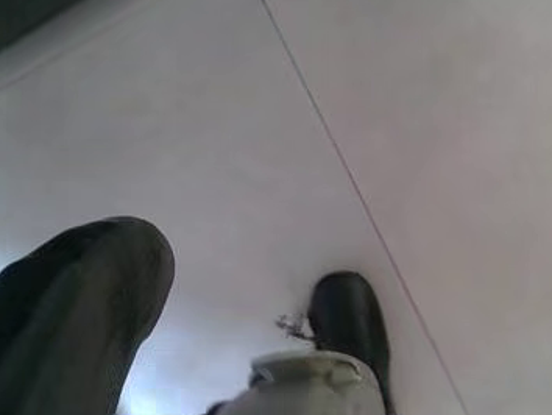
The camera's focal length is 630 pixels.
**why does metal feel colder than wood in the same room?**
metal conducts heat away from your hand faster than wood does.

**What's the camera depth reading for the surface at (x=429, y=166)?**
It's 59.4 centimeters away.

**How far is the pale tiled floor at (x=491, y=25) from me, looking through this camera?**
It's about 56.3 centimeters away.

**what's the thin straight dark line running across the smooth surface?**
it looks like a seam between two floor tiles.

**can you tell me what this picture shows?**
it's a slightly blurry view looking down at a pale floor, with a dark rounded shape at the lower left and a shiny black rounded object next to a pale piece at the bottom.

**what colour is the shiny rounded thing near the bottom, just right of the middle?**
it's black.

